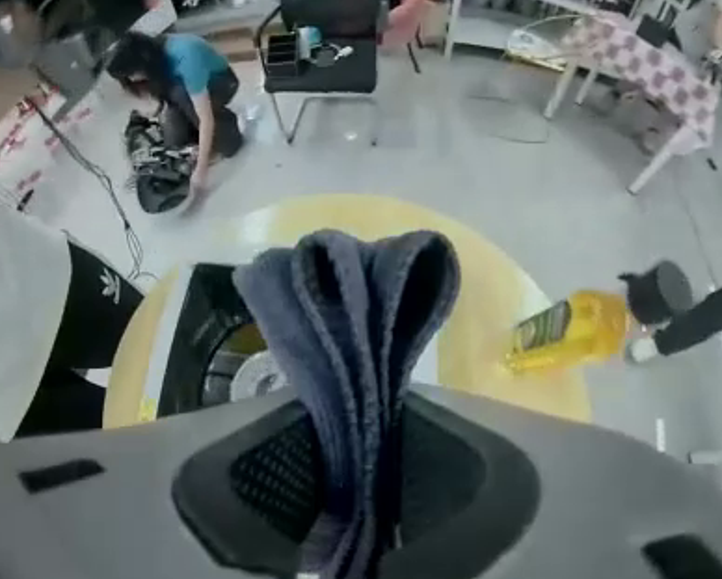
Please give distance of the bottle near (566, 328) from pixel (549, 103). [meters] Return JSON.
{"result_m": 2.00}
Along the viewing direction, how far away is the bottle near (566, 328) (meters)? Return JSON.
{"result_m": 0.19}
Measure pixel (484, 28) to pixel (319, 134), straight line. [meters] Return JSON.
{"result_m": 1.79}
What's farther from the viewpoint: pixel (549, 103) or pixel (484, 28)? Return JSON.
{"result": "pixel (484, 28)"}
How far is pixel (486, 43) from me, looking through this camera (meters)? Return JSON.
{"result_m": 1.52}
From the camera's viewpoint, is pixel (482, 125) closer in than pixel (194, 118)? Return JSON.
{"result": false}
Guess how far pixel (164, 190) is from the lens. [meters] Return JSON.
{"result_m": 1.21}
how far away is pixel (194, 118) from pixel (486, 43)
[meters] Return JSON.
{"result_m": 2.13}
